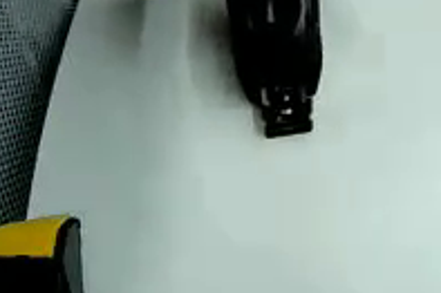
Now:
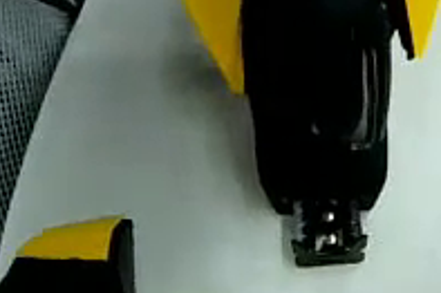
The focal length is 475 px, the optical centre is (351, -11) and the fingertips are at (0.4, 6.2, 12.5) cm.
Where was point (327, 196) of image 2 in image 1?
[282, 84]
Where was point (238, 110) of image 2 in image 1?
[224, 44]
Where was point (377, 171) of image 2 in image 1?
[319, 59]
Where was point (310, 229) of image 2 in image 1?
[272, 106]
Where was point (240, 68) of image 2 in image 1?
out of view
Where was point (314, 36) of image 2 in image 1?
out of view
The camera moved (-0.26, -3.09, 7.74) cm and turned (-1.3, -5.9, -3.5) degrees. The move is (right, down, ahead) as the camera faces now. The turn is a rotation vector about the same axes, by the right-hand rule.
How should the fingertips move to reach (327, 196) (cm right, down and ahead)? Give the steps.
Match in image 1: (282, 84)
Lens distortion: too large to triangulate
Estimated depth ≈ 15.1 cm
Right of the camera ≈ -0.8 cm
Down from the camera ≈ 7.1 cm
Offset = (right, down, depth) − fingertips = (-0.8, 7.1, 15.1) − (0.4, 6.2, 12.5) = (-1.2, 0.9, 2.6) cm
Between the fingers? no
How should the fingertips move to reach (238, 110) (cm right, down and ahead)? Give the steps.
Match in image 1: (224, 44)
Lens distortion: small
Without the rotation = (224, 44) rotated by (1.3, 5.9, 3.5) degrees = (273, 26)
Shift in y = 26 − 110 = -84 px
Pixels from centre = 26 − (-11) = 37 px
Depth = (focal length × move down − pixels from centre × move ahead) / shift = (475 × (-3.09) − 37 × 7.74) / (-84) = (-1467.75 − 286.38) / (-84) = -1754.13 / (-84) = 20.9 cm
Right of the camera ≈ -5.2 cm
Down from the camera ≈ 5.6 cm
Offset = (right, down, depth) − fingertips = (-5.2, 5.6, 20.9) − (0.4, 6.2, 12.5) = (-5.6, -0.6, 8.4) cm
Between the fingers? no
